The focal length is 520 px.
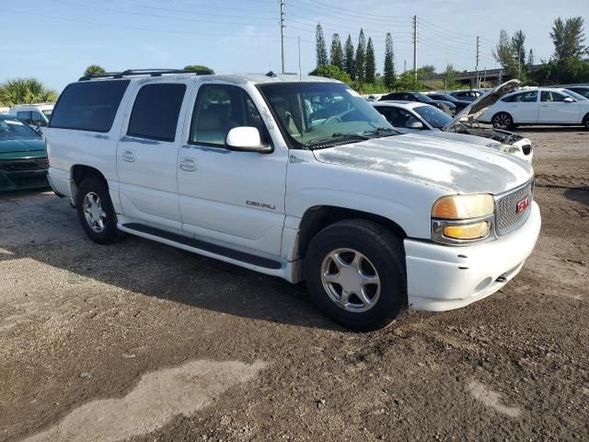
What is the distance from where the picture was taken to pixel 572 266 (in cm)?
496

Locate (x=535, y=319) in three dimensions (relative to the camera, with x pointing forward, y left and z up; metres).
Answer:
(3.91, -1.80, -0.73)

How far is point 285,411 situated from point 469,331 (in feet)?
5.22

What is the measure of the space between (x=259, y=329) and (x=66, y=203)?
5838mm

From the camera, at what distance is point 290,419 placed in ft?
9.36

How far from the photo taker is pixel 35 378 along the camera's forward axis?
3.35 meters

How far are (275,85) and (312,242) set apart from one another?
1.45m

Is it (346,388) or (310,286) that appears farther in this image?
(310,286)

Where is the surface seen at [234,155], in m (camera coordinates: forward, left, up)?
(4.24, 0.49, 0.53)

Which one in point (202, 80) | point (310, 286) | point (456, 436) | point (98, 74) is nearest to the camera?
point (456, 436)

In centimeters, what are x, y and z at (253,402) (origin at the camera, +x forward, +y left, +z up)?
(301, 24, -105)

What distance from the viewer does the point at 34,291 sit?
474 centimetres

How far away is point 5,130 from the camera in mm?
10031

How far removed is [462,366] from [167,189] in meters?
2.98

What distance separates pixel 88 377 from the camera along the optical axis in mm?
3336

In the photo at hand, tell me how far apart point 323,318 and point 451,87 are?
74711mm

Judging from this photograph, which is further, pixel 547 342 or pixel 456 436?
pixel 547 342

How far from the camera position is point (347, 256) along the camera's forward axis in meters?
3.78

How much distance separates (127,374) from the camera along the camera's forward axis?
335cm

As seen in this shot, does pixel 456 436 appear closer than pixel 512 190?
Yes

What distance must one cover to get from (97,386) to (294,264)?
162 cm

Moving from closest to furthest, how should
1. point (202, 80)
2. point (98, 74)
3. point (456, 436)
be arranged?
point (456, 436), point (202, 80), point (98, 74)

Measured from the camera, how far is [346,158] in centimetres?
378
